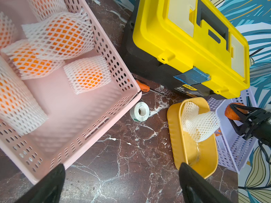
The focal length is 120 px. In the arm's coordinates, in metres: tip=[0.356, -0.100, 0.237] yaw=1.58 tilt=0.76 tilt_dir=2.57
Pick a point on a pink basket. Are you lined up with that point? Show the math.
Pink basket: pixel (82, 138)
Where the gripper would land, going straight down: (87, 142)
Offset right in the picture ≈ -0.005 m
Offset up in the picture ≈ 0.002 m
Picture right, in the arm's axes = (cos(yaw), sin(yaw)) = (cos(1.58), sin(1.58)) = (-0.009, 1.000)
Picture up, in the arm's axes = (-sin(yaw), cos(yaw)) = (-1.000, -0.009)
Move = offset right × picture right + offset up × picture up = -0.005 × (-0.009, 1.000) + 0.002 × (-1.000, -0.009) = (-0.002, -0.005) m
New position = tip + move = (0.356, -0.100) + (-0.002, -0.005) = (0.354, -0.105) m
Distance to move = √((-0.002)² + (-0.005)²) = 0.005 m
Lined up (within 0.02 m)? 0.005 < 0.02, so yes
